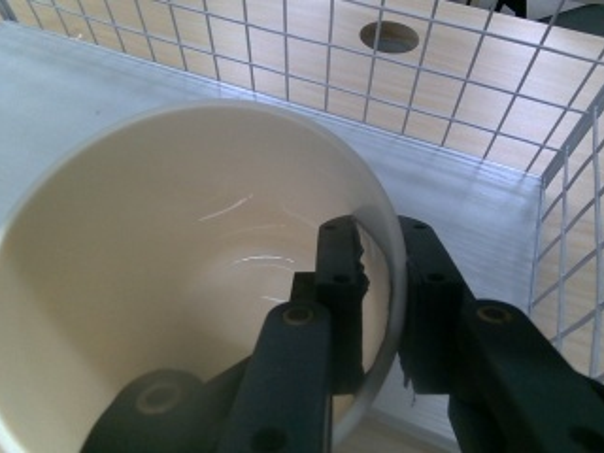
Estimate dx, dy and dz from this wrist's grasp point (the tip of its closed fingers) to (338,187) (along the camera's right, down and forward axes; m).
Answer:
(-0.006, -0.019, 0.023)

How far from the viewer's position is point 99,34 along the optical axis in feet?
1.091

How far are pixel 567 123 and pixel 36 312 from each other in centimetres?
31.7

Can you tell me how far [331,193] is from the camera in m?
0.143

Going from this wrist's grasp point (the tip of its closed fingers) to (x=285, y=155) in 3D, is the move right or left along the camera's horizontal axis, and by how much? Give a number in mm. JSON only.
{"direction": "left", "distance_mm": 23}

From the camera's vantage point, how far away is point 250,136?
0.145m

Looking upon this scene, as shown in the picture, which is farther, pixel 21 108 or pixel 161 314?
pixel 21 108

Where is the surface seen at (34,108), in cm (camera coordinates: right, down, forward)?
(-16.3, -7.3, 26.4)

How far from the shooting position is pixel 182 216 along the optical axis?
17.1cm

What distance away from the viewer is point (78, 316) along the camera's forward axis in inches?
5.25

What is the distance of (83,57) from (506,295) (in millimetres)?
309

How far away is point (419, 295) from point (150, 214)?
0.120 meters

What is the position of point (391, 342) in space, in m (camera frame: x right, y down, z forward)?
(0.018, 0.023, 0.081)

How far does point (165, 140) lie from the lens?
0.143 meters

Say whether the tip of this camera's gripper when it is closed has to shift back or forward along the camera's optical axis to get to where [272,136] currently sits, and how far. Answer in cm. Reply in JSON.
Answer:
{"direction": "forward", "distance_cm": 2.9}

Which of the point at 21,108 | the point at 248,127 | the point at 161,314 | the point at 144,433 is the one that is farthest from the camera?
the point at 21,108

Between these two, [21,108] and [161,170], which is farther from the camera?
[21,108]

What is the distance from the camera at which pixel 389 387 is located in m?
0.160

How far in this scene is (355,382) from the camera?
8.0 centimetres

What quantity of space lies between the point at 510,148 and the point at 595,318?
6.39 inches

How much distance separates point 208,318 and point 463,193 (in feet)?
0.479

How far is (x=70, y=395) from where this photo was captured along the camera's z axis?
11.1cm

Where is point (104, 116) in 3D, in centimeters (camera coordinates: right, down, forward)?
(-12.0, -6.7, 26.0)

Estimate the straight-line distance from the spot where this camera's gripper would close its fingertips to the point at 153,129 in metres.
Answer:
0.079

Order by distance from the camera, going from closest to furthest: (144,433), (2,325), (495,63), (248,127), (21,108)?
(144,433) < (2,325) < (248,127) < (21,108) < (495,63)

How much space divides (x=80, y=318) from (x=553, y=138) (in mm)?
288

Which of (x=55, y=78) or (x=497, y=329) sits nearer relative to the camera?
(x=497, y=329)
